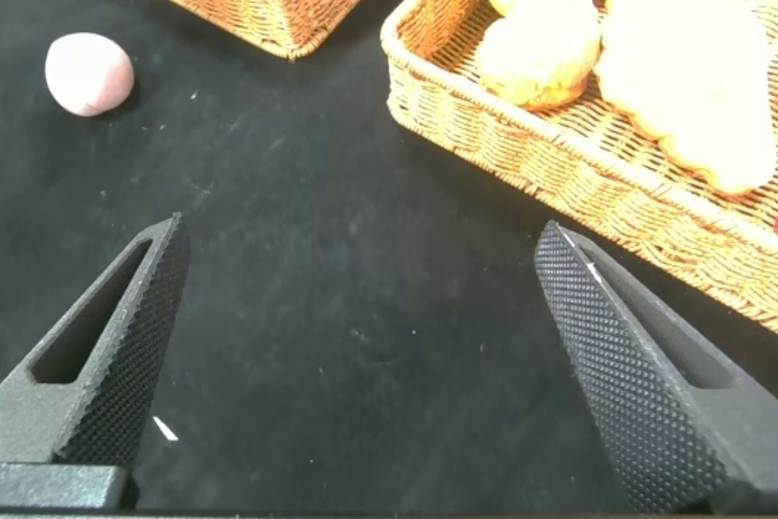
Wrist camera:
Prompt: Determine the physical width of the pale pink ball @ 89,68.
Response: About 6.8 cm.

